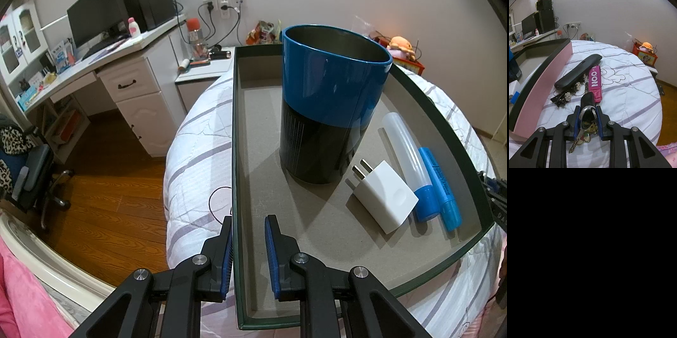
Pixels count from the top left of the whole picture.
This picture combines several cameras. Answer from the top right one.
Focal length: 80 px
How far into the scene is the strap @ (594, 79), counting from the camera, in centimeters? Maybe 15.4 centimeters.
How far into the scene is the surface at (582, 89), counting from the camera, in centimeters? Maybe 15.3 centimeters.
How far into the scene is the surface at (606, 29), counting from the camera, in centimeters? Maybe 88.7 centimeters.
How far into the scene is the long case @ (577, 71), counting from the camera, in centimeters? Maybe 16.0 centimeters.
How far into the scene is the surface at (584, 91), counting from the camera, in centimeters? Maybe 14.8 centimeters.
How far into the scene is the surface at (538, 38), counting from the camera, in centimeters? Maybe 65.4 centimeters.
